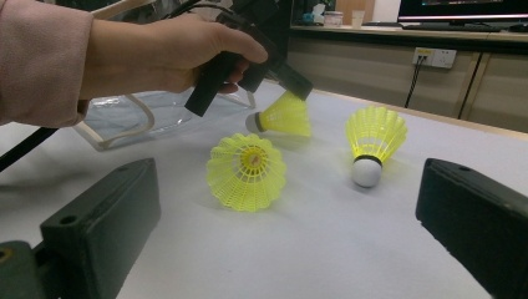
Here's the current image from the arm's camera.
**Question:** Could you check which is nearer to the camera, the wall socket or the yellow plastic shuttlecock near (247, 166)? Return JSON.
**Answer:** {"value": "yellow plastic shuttlecock"}

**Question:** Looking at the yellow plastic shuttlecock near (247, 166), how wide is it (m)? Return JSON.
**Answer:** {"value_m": 0.064}

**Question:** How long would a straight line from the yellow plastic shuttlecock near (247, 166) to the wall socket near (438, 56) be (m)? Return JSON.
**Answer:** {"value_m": 1.486}

